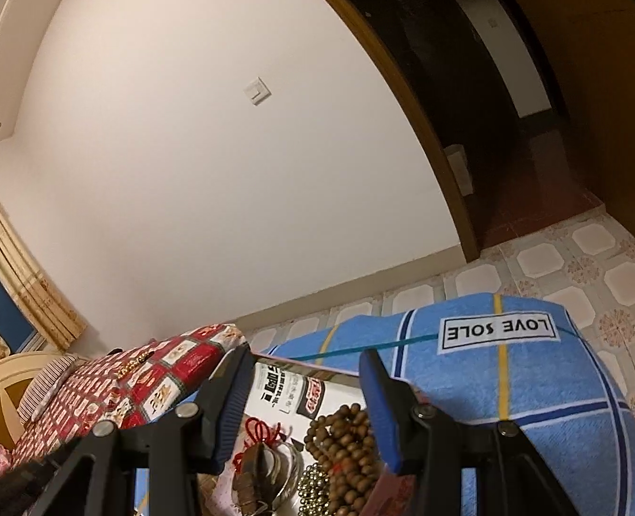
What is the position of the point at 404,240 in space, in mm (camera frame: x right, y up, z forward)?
(381, 79, 1237)

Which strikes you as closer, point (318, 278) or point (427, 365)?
point (427, 365)

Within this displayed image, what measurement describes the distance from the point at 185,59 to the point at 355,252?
1.190m

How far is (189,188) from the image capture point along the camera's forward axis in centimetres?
131.6

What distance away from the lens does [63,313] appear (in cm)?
151.7

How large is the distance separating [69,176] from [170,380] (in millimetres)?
1946

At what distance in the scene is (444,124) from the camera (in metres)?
2.223

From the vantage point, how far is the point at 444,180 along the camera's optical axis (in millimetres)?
1053

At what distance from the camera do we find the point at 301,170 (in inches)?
45.94

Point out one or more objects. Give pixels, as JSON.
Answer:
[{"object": "red knotted cord", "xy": [259, 431]}, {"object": "brown wooden bead string", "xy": [347, 451]}]

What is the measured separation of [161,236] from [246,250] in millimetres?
564

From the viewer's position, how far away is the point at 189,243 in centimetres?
150.2

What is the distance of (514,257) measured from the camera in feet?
3.380

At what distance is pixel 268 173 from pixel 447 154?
111.3cm

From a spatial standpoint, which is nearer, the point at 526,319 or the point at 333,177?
the point at 526,319

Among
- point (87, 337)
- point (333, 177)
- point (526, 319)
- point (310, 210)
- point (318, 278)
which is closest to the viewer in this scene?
point (526, 319)

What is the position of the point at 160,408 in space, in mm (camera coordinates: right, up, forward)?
(-256, -242, 376)

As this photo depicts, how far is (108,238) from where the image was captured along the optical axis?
164.4 cm
